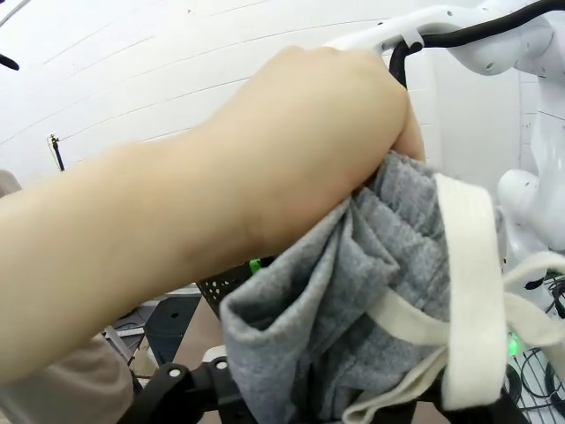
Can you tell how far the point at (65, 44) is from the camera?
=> 1.496 m.
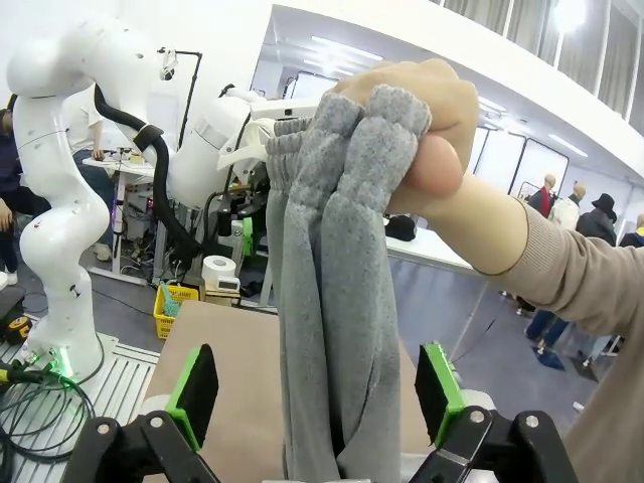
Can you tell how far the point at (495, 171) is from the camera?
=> 5.297 m.
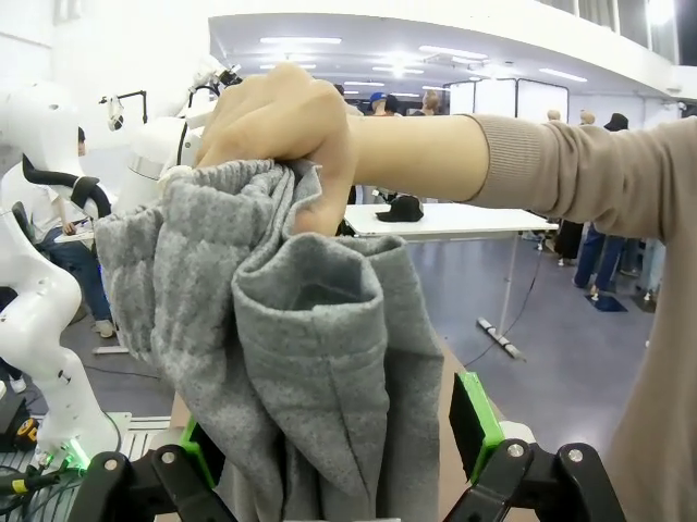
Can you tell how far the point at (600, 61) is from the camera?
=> 3.925 m.
